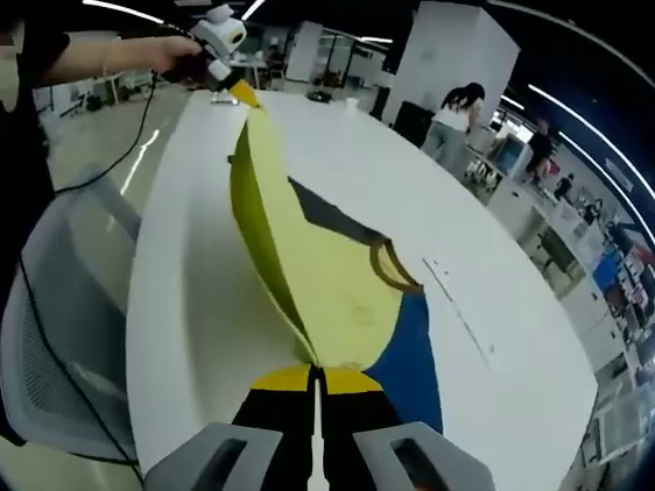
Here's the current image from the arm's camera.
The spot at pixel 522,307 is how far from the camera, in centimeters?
50.5 cm
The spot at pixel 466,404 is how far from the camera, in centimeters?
29.1 cm
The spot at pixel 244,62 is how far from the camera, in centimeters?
403.9 cm
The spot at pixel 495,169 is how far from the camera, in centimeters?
187.2 cm
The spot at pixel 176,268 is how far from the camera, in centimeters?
34.3 cm
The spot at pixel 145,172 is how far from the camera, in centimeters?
199.4 cm
